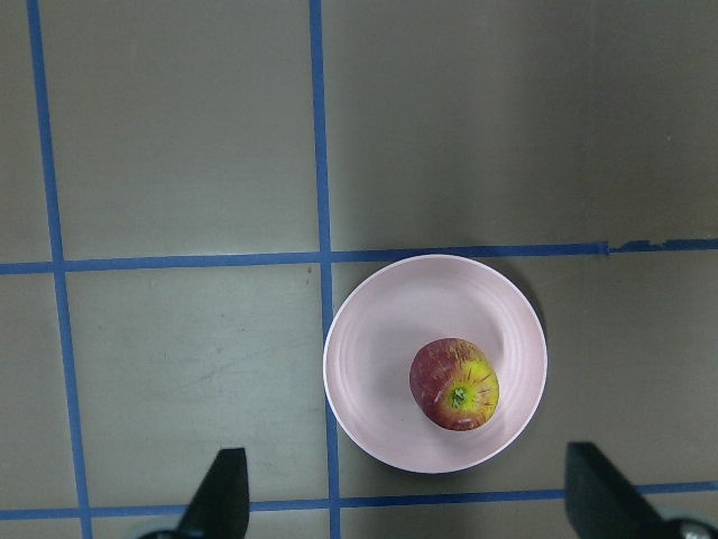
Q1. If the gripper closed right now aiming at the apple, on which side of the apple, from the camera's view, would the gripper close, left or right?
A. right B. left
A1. B.

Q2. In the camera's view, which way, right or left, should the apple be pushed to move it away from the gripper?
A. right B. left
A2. A.

